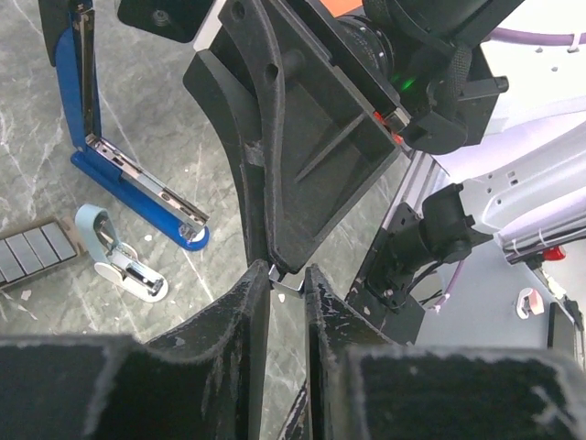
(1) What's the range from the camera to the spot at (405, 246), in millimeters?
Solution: 562 millimeters
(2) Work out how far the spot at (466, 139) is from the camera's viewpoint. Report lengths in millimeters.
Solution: 281 millimeters
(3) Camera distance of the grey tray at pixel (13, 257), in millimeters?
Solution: 323 millimeters
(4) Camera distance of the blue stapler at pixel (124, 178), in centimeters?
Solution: 39.1 centimeters
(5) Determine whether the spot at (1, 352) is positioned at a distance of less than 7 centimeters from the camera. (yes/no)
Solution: yes
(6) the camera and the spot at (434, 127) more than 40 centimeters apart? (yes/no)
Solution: no
